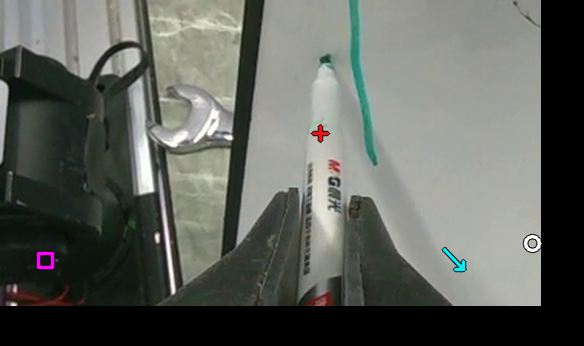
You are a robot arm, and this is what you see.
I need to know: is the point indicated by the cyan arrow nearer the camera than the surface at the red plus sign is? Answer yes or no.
no
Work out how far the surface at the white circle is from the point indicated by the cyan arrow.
roughly 1.0 in
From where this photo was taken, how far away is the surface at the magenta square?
roughly 11.5 in
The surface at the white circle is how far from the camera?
roughly 7.1 in
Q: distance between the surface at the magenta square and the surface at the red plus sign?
roughly 7.1 in
